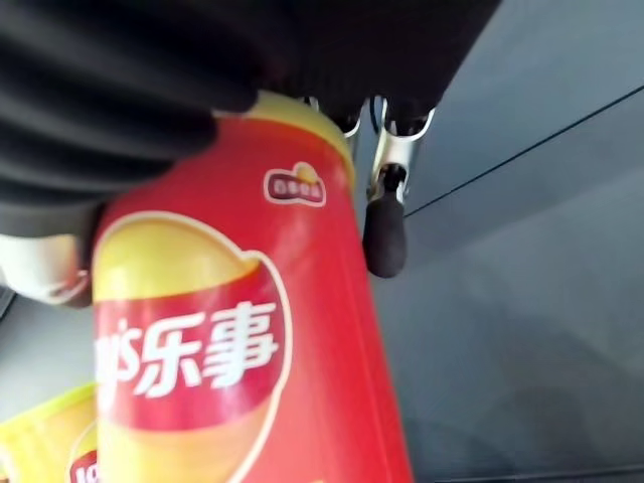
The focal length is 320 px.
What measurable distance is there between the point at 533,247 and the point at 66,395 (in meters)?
0.278

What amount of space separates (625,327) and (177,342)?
245 mm

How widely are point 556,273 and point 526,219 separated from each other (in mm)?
37

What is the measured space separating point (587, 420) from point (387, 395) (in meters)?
0.218

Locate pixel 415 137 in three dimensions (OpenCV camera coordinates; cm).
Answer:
(3.6, -4.0, 10.7)

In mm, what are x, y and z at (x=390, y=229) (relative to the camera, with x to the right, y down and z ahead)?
(30, -10, 112)

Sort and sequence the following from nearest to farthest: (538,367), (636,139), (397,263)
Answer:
(397,263), (636,139), (538,367)

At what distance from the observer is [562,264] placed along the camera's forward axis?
0.639 feet

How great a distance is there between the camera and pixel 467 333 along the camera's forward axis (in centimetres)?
23.2

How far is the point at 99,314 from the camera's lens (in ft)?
0.211

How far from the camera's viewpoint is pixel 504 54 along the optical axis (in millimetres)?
194

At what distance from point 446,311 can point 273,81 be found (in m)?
0.219

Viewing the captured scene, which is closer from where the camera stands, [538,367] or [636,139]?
[636,139]

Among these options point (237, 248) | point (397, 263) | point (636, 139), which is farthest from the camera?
point (636, 139)

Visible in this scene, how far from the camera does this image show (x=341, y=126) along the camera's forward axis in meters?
0.111

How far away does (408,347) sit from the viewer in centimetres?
26.0

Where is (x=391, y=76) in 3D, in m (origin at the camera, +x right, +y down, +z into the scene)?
(0.019, -0.039, 0.070)

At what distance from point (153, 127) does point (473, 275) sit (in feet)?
0.740

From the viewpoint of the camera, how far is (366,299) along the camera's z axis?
7.5 centimetres

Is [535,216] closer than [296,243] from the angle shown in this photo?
No

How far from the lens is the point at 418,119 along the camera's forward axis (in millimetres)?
102

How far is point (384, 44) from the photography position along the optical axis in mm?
60

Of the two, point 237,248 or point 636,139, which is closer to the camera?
point 237,248
